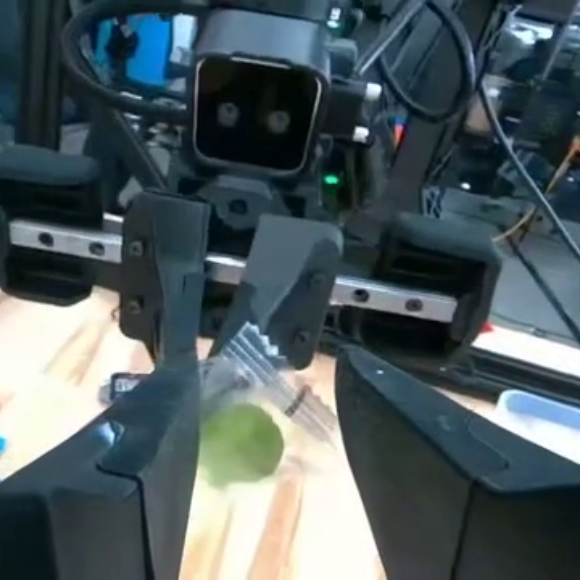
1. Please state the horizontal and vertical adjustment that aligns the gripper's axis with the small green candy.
0.8 cm to the left, then 2.5 cm down.
